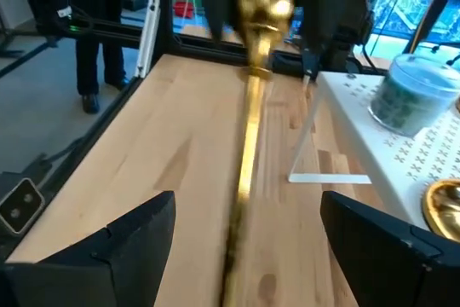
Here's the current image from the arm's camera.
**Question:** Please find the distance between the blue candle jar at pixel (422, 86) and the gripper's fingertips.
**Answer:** About 16.2 cm

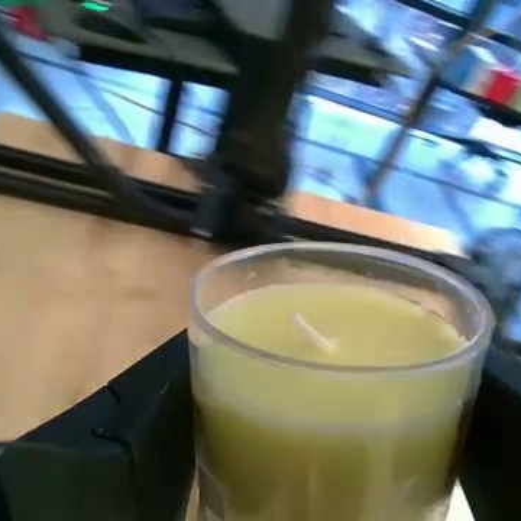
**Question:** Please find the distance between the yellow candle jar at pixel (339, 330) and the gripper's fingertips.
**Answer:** About 1.5 cm

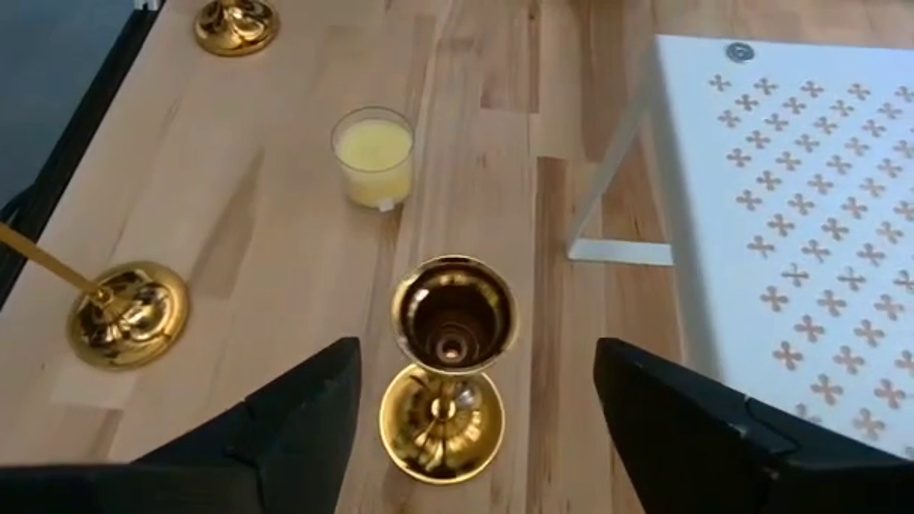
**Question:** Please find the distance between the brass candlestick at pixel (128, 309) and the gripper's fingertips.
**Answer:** About 24.9 cm

